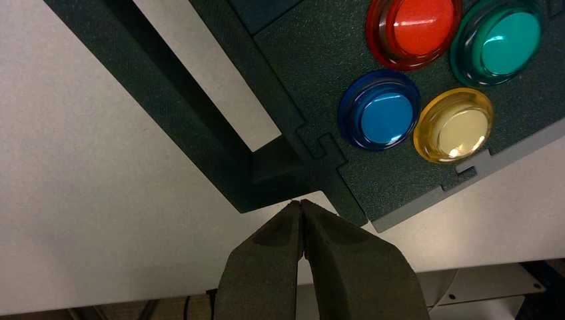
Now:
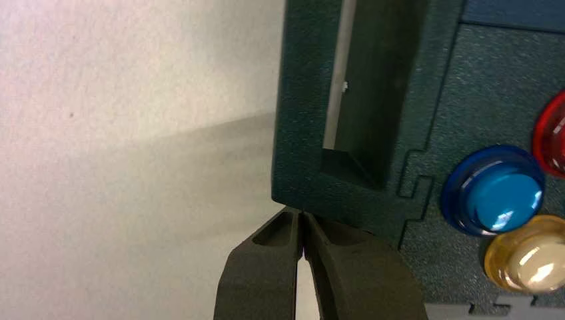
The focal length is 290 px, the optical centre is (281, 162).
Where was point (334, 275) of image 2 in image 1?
on the gripper
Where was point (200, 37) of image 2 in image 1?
out of view
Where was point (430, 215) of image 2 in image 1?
moved
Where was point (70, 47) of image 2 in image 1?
out of view
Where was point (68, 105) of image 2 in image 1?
out of view
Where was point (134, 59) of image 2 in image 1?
out of view
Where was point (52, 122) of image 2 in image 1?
out of view
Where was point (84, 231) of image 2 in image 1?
out of view
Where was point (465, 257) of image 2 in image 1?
moved
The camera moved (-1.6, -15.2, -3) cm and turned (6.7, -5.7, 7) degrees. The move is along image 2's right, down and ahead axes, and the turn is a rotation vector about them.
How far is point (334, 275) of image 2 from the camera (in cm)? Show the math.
Same point in image 1: it moves with the camera, so can't triangulate
Depth ≈ 7.8 cm
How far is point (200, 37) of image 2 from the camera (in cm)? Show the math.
Same point in image 1: out of view, so can't triangulate
Depth ≈ 15.9 cm
